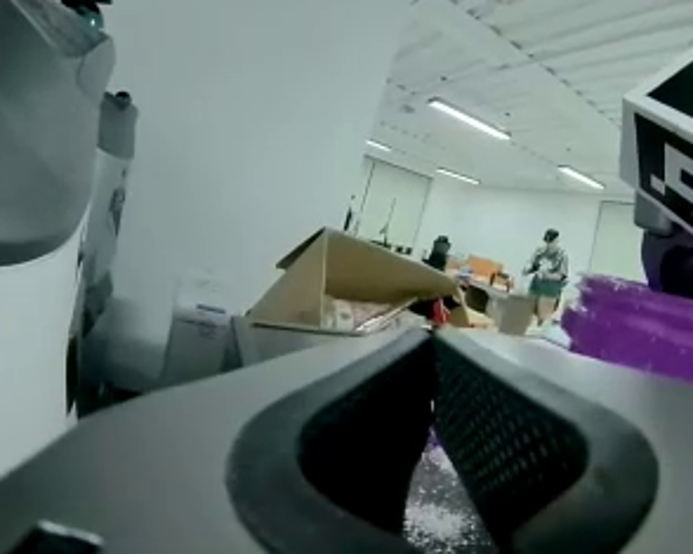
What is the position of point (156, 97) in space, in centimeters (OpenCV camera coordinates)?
(-65.7, -54.3, 104.7)

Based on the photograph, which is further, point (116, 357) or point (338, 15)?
point (116, 357)

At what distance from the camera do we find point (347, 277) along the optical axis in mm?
1032

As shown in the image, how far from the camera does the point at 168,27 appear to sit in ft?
3.155

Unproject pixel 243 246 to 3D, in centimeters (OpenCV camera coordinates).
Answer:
(-39.6, -10.7, 140.2)

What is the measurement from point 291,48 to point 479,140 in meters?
3.477

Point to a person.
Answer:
(550, 262)

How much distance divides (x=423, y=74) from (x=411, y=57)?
328 mm

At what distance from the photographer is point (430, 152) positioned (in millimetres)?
4501

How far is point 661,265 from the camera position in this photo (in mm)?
144

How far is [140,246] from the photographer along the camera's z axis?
1.220 meters

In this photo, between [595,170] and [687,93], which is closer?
[687,93]

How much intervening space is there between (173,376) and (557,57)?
305.3 cm

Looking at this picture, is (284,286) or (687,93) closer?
(687,93)

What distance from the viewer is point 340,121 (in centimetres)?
138.0

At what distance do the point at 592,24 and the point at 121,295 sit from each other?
9.621 ft

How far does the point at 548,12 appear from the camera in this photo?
1.611 meters

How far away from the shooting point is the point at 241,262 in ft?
4.668
